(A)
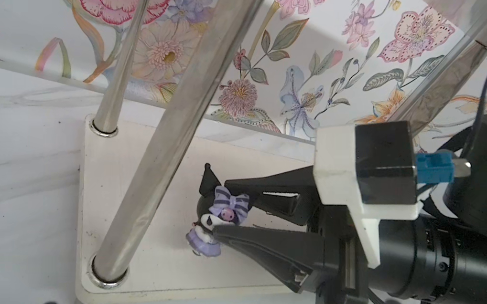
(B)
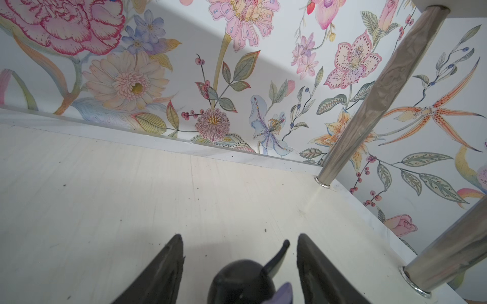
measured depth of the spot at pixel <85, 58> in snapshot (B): 30 cm
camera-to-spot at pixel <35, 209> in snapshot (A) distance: 31 cm
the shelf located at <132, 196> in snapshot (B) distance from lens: 15 cm
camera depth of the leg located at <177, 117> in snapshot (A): 17 cm
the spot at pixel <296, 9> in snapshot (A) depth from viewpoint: 60 cm
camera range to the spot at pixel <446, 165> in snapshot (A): 16 cm
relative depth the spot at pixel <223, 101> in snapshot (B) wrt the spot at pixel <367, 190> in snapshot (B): -12 cm
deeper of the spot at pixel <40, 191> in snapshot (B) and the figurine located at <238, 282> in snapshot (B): The spot at pixel <40, 191> in snapshot (B)
